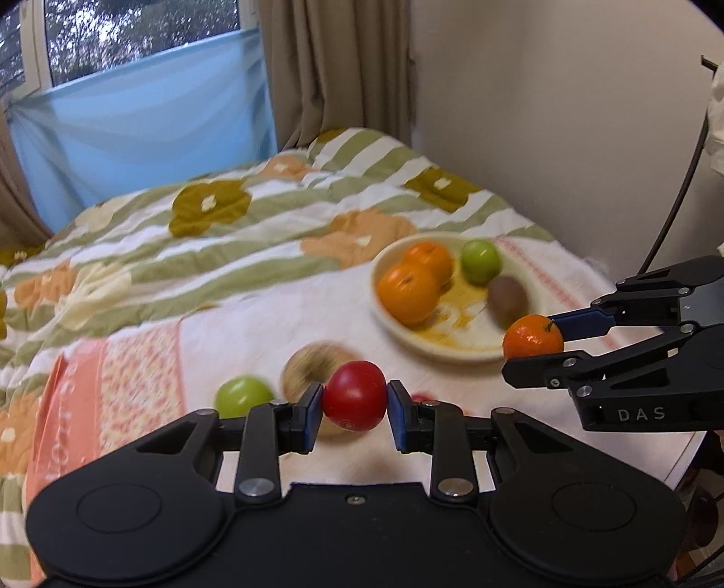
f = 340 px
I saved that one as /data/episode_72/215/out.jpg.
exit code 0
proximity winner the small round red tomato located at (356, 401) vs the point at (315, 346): small round red tomato located at (356, 401)
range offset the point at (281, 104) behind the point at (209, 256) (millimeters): 362
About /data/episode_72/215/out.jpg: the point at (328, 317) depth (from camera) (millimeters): 366
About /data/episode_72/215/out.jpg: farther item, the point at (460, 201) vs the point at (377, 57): point at (377, 57)
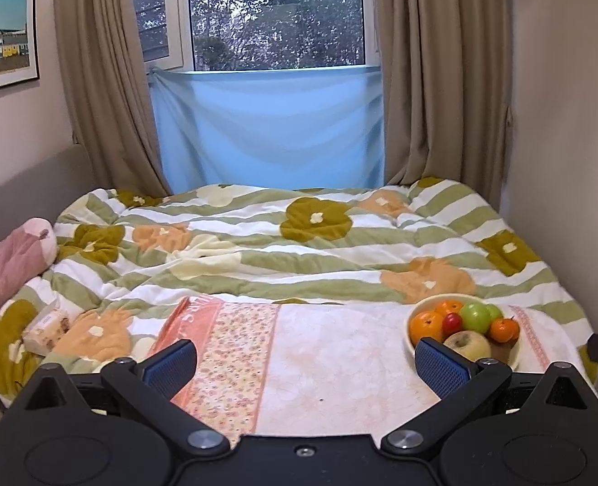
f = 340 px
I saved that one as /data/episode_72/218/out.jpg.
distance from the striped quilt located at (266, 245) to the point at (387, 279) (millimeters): 422
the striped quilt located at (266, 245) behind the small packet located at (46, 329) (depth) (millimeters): 438
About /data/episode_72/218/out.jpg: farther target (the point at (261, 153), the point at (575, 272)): point at (261, 153)
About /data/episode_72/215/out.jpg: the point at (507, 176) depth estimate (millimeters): 1052
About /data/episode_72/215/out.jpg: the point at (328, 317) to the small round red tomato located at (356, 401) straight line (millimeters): 224
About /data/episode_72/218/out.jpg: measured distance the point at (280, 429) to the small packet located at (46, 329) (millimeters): 725
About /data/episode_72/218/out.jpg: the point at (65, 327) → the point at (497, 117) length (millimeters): 1893
